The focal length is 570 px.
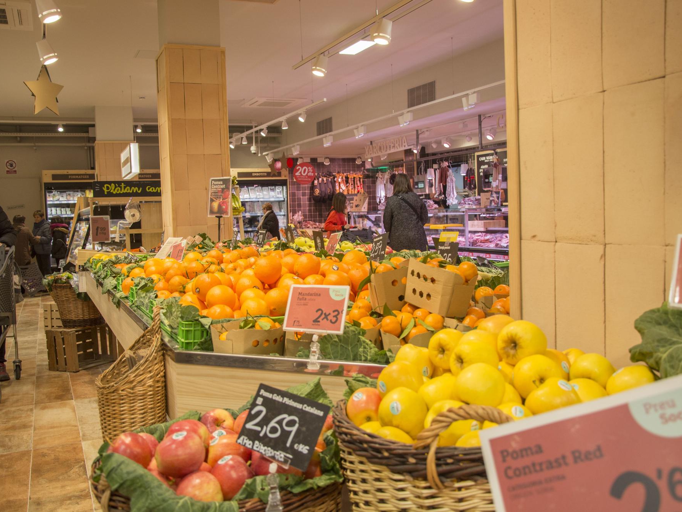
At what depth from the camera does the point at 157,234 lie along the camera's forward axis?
27.2 ft

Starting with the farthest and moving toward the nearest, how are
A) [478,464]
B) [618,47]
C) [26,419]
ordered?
[26,419] > [618,47] > [478,464]

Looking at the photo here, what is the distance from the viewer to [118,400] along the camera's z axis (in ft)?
6.93

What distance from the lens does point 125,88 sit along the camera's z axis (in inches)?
434

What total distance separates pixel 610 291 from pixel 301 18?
6.88 m

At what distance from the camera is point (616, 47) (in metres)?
1.50

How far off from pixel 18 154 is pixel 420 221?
12892 mm

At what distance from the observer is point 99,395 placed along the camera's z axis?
2.14m

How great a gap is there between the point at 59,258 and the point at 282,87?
20.7 ft

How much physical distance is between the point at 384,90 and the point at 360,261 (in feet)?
30.0

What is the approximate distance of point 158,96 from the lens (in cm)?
638

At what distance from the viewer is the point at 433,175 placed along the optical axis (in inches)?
456

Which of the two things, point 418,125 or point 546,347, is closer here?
point 546,347

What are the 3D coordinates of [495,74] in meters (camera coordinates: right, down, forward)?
(2.36, -2.76, 8.68)

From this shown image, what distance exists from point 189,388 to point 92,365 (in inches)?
159

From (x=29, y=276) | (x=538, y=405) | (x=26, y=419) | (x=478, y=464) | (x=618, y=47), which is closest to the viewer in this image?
(x=478, y=464)

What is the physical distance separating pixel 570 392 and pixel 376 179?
15.3 metres

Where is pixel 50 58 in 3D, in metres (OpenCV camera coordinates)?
(-2.76, -1.87, 5.35)

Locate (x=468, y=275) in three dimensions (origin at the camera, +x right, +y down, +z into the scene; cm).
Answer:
(52, 8, 234)

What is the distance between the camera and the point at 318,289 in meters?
1.78

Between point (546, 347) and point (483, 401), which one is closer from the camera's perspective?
point (483, 401)

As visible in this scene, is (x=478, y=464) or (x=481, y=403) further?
(x=481, y=403)

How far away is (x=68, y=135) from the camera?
48.8 feet
